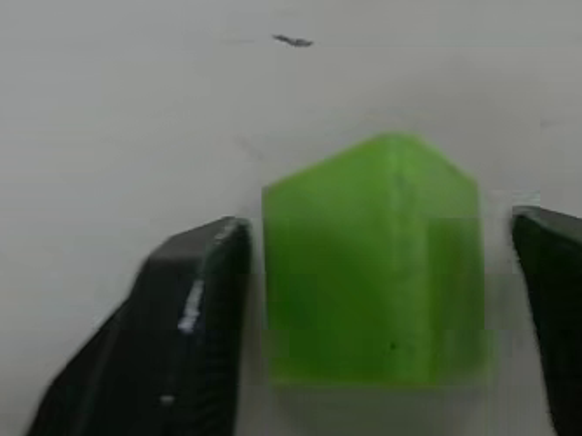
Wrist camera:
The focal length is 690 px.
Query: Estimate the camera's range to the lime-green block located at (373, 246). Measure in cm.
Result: Roughly 9 cm.
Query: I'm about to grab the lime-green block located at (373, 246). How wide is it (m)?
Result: Roughly 0.03 m.
